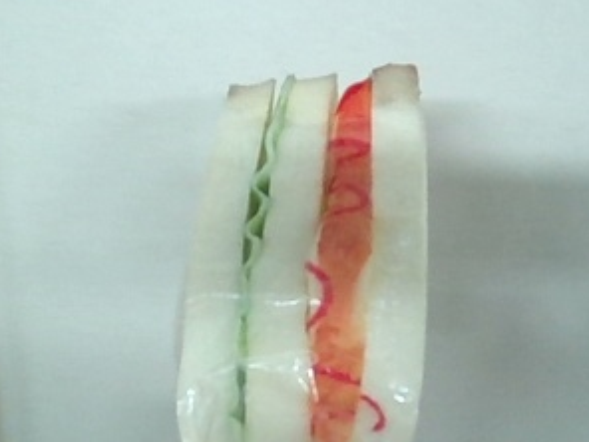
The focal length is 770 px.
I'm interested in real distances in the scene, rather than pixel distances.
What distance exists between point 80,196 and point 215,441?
15.3 cm

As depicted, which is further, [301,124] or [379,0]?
[379,0]

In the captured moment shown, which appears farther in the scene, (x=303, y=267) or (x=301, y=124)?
(x=301, y=124)

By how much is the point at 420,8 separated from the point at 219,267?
0.13 m

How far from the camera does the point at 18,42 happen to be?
24.8cm

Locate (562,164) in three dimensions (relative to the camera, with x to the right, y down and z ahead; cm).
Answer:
(8.3, -1.7, 23.7)

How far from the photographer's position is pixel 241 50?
0.791 ft

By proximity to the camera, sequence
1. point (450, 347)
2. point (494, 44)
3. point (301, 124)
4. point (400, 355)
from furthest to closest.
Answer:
point (450, 347)
point (494, 44)
point (301, 124)
point (400, 355)

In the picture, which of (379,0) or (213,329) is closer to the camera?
(213,329)

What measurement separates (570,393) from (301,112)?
6.03 inches

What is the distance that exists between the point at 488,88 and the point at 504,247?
0.05 metres

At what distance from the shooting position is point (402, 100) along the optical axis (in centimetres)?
16.0

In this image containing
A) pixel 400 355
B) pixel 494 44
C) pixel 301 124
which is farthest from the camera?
pixel 494 44

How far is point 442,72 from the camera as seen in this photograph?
0.23 metres

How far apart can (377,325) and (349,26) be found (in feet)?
0.43

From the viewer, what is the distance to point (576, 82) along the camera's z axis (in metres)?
0.23

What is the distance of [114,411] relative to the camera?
0.28 m

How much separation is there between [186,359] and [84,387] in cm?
15.8

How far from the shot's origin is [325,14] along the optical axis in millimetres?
236

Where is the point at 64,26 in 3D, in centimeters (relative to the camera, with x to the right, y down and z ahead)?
(-6.9, -5.8, 24.6)

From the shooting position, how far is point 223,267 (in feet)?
0.45

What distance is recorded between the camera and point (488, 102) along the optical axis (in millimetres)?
235

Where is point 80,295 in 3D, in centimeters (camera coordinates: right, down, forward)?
(-7.2, 2.6, 26.6)
